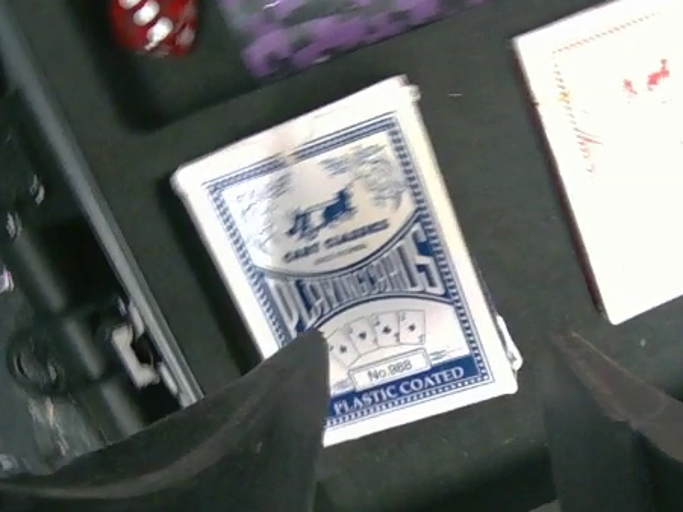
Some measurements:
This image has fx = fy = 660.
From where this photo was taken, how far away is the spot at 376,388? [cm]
~19.0 cm
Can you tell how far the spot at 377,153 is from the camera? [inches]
~6.7 in
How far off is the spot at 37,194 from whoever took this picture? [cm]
~21.7 cm
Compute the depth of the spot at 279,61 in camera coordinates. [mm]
~173 mm
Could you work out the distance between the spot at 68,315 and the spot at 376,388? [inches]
~4.2 in
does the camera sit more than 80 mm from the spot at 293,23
yes
